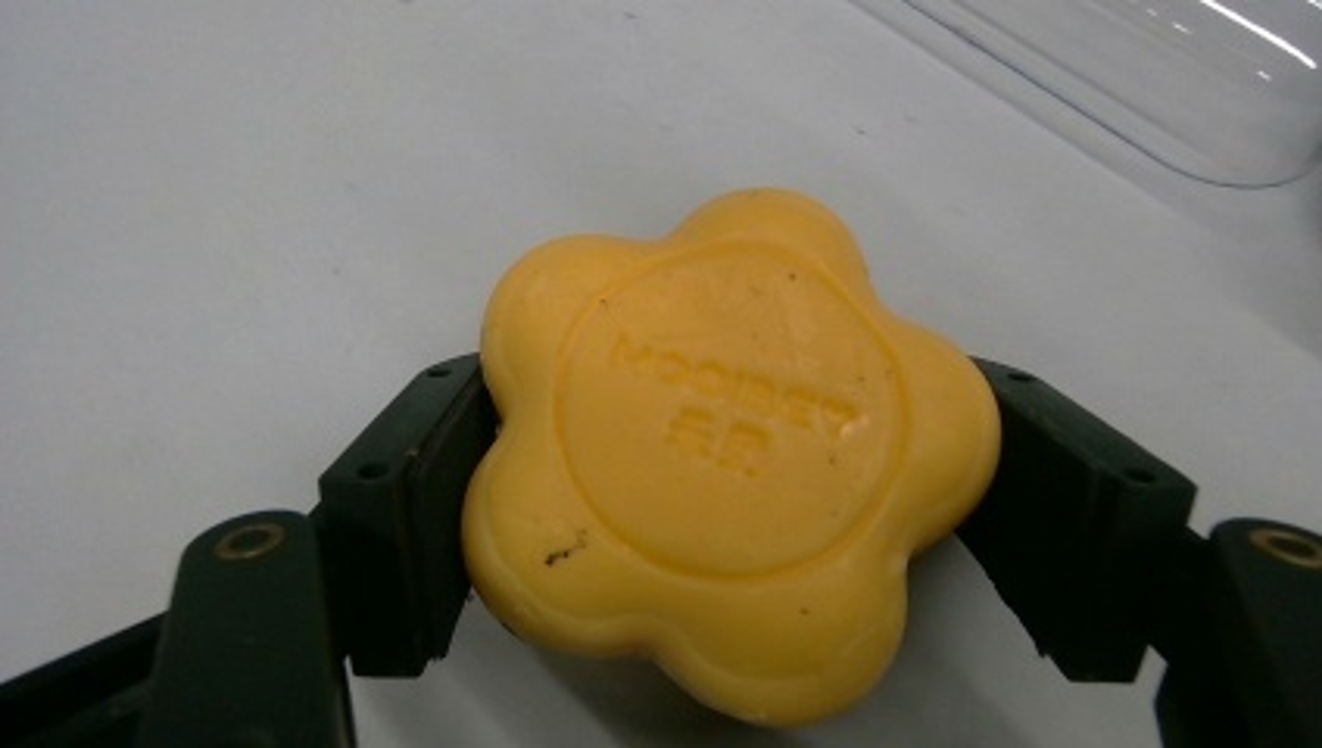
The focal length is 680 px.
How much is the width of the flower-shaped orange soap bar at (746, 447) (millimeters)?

54

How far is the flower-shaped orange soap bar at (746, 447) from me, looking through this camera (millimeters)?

64

